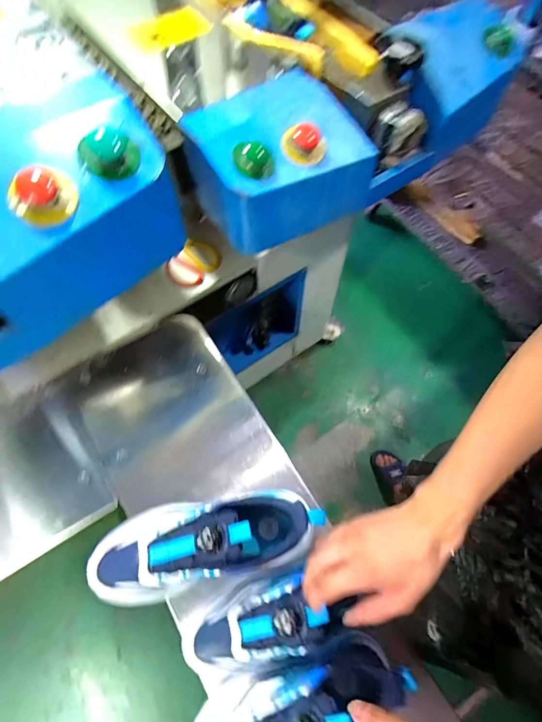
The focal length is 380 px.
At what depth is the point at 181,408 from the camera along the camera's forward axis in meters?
0.798

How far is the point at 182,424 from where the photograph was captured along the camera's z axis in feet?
2.663

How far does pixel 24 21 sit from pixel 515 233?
4.566ft

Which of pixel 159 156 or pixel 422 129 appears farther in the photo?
pixel 422 129

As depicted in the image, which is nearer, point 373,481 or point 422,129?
point 422,129

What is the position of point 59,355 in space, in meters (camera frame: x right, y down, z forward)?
(-0.381, -0.009, 0.681)

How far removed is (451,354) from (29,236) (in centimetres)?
137.9

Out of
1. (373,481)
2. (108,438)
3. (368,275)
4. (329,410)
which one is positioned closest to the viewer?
(108,438)

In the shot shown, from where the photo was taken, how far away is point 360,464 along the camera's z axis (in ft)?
4.138

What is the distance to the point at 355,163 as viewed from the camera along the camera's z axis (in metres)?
0.524

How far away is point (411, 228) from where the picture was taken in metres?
1.547

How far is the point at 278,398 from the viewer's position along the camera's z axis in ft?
4.372

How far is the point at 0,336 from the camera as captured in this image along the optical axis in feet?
1.291

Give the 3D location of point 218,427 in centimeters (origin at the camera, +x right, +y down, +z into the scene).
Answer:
(-11.7, 14.8, 83.8)

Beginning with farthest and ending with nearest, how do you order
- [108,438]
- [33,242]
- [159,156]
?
[108,438]
[159,156]
[33,242]

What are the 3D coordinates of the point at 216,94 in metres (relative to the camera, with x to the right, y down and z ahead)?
(-0.142, -0.697, 0.986)

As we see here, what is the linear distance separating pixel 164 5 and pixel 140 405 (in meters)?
0.999

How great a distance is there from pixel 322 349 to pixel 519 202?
2.620 feet

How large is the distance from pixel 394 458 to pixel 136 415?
86.5 centimetres

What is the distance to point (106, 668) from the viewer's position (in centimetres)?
48.1

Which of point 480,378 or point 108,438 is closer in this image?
point 108,438

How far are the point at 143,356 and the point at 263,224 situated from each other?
337mm

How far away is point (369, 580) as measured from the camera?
0.337 metres
